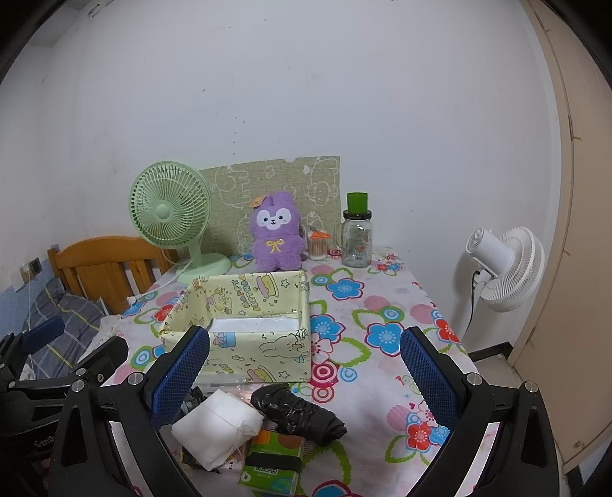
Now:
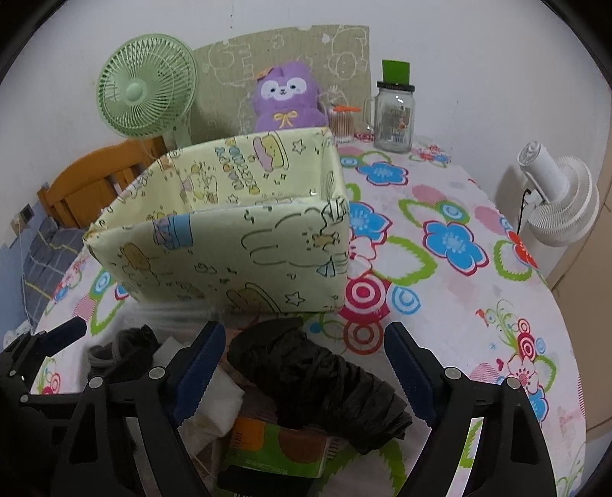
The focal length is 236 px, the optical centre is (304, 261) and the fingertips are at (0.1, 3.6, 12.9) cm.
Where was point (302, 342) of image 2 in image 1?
[289, 394]
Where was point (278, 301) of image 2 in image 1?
[275, 375]
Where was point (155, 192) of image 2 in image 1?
[192, 305]
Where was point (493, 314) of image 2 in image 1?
[407, 377]
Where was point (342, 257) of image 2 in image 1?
[306, 353]
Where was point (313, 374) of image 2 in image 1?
[293, 408]
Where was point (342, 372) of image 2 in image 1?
[308, 407]
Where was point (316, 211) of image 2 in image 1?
[292, 335]
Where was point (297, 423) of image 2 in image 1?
[286, 432]
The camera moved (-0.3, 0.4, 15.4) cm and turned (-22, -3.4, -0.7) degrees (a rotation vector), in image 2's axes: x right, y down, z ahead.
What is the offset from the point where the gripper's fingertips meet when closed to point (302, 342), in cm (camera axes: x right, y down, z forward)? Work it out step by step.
Same point in image 1: (289, 394)
Lens distortion: too large to triangulate
Estimated depth ≈ 13.5 cm
Right of the camera ≈ -0.1 cm
Down from the camera ≈ 4.8 cm
Offset = (right, down, depth) - fingertips = (-0.1, 4.8, 13.5) - (0.1, 3.6, 12.9) = (-0.2, 1.2, 0.6) cm
Between the fingers? maybe
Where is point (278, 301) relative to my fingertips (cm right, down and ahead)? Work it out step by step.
Same point in image 1: (275, 375)
Lens distortion: too large to triangulate
Estimated depth ≈ 16.4 cm
Right of the camera = (x - centre x) × depth / focal length = (278 - 304) × 16.4 / 236 = -1.8 cm
Down from the camera = (y - centre y) × depth / focal length = (301 - 261) × 16.4 / 236 = 2.8 cm
Offset = (right, down, depth) - fingertips = (-1.8, 2.8, 16.4) - (0.1, 3.6, 12.9) = (-1.9, -0.8, 3.5) cm
Between the fingers? no
